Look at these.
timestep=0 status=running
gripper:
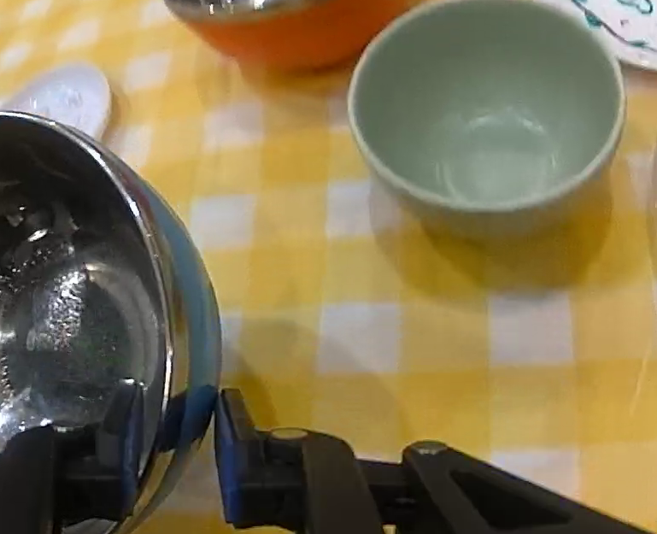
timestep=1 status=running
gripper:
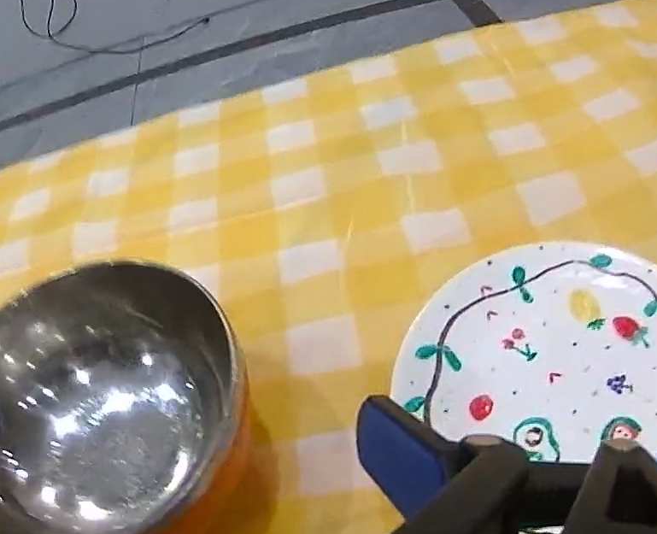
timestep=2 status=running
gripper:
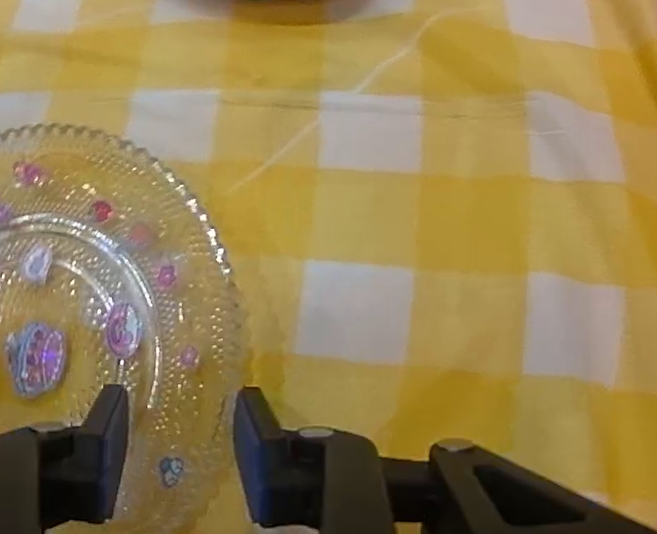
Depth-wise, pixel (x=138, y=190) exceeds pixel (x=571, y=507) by 10.7cm.
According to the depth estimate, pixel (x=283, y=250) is 18.1cm from the camera.
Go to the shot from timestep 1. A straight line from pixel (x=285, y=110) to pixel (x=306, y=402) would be 21.8cm long.
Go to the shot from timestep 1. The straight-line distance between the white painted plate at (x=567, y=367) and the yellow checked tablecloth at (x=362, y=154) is 17.8cm.
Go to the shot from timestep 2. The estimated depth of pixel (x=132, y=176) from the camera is 18.6cm.
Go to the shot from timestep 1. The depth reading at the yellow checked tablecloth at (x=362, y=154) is 36.9cm.
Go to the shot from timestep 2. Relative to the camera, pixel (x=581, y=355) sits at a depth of 16.3cm.
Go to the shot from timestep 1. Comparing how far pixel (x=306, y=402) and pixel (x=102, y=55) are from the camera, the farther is pixel (x=102, y=55).
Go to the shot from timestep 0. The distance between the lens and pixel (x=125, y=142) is 32.1cm.
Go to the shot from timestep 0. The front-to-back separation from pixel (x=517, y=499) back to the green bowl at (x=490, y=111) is 16.7cm.
